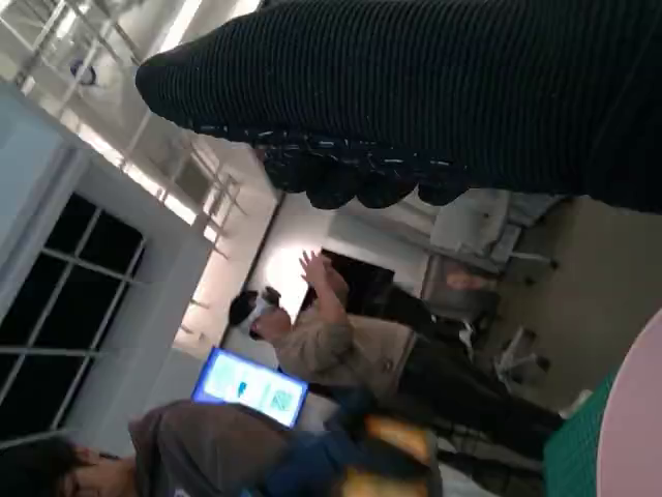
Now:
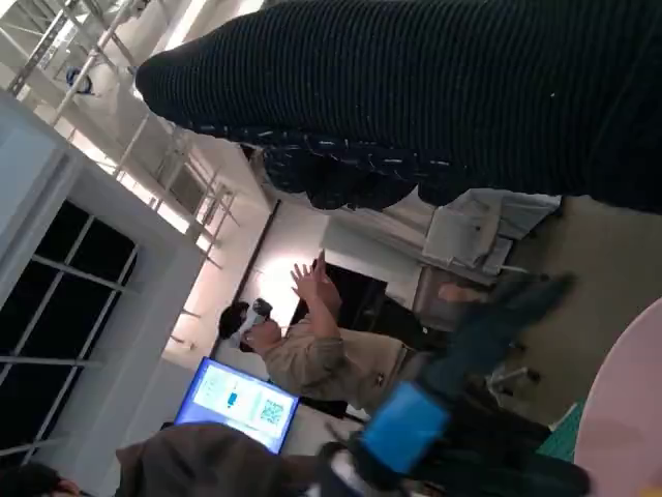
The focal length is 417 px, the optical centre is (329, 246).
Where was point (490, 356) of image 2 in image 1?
moved
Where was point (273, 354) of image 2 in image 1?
[283, 341]
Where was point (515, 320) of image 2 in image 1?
moved
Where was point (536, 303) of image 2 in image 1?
moved
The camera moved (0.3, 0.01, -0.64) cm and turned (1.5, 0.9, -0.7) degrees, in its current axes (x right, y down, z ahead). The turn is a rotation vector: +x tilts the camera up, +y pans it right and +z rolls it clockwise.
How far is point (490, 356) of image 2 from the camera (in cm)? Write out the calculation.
Match in image 1: it moved, so can't triangulate
Depth ≈ 22.4 cm
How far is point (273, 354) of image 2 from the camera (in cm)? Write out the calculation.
Match in image 1: (283, 341)
Lens distortion: small
Without the rotation = (283, 341) rotated by (-1.5, -0.9, 0.7) degrees = (275, 352)
Disparity in x = 275 - 273 = 2 px, too small to triangulate
Depth ≈ 136.7 cm
